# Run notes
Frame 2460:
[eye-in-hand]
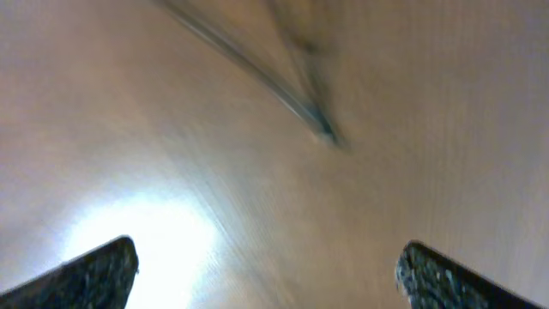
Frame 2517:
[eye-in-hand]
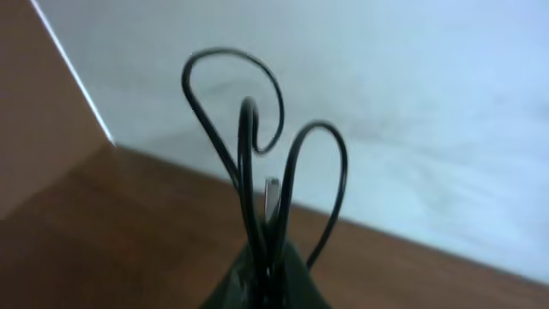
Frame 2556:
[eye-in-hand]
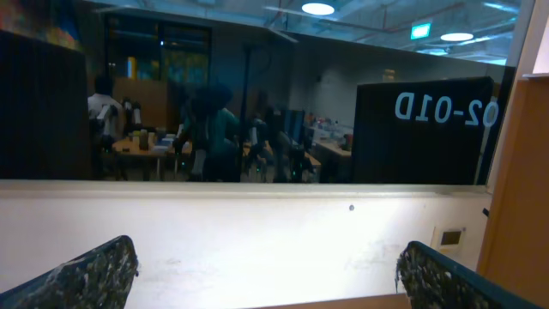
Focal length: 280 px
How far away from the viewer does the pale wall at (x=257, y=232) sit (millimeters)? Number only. 810
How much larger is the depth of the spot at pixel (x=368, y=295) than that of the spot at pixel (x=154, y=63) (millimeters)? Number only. 261
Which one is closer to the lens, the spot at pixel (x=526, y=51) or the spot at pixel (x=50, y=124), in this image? spot at pixel (x=50, y=124)
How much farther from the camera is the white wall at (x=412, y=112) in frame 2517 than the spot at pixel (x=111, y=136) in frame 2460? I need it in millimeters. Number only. 62
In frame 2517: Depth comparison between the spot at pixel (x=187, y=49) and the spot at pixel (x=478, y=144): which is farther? spot at pixel (x=187, y=49)
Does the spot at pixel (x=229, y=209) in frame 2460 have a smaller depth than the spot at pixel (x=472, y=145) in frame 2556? yes
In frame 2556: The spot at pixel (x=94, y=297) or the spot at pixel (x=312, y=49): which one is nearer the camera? spot at pixel (x=94, y=297)
